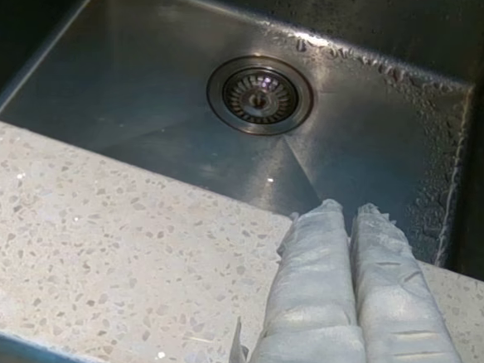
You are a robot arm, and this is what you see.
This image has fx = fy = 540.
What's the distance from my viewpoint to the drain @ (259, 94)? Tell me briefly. Its depth is about 23.6 in.
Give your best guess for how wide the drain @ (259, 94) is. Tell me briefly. Somewhere near 4.5 in.
